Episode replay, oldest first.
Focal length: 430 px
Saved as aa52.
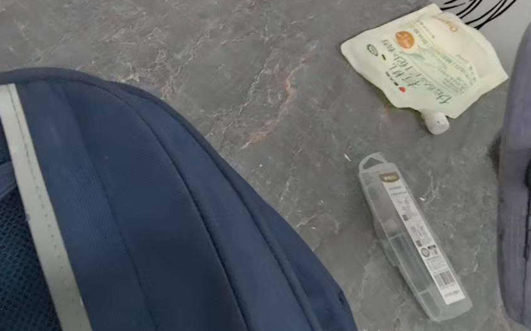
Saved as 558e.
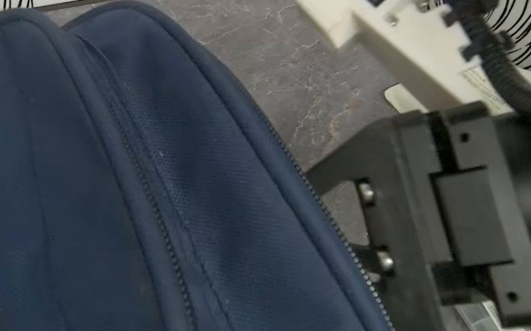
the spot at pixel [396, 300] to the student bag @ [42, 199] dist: 5 inches
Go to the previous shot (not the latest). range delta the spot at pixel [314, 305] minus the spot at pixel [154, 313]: 3 inches
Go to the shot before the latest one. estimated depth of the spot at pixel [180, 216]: 6 inches
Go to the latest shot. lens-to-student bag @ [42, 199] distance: 5 inches
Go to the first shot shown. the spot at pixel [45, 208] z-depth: 6 inches
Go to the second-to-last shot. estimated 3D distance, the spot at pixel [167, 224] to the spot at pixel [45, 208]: 2 inches
